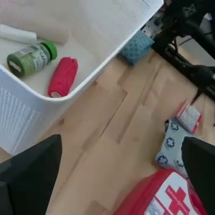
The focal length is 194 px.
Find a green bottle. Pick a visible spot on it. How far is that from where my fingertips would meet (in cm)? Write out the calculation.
Where the fingertips would meet: pixel (122, 143), depth ≈ 11.0 cm
Green bottle: pixel (30, 58), depth ≈ 38.3 cm
Forward = object depth − fingertip depth = 38.3 − 11.0 = 27.3 cm
Right of the fingertips ≈ -15.6 cm
Down from the fingertips ≈ -12.1 cm
Straight-line distance = √(forward² + right² + down²) = √(27.3² + (-15.6)² + (-12.1)²) = 33.7 cm
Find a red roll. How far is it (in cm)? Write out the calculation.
Pixel: (62, 76)
Edges: (53, 74), (74, 81)
Apparent span = √((74 − 53)² + (81 − 74)²) = 22 px
Physical span ≈ 4.6 cm
Depth = focal length × physical span / apparent span = 194 × 4.6 / 22 = 40.6 cm
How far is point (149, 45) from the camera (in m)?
0.613
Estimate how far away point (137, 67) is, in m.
0.640
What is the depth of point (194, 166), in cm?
9.2
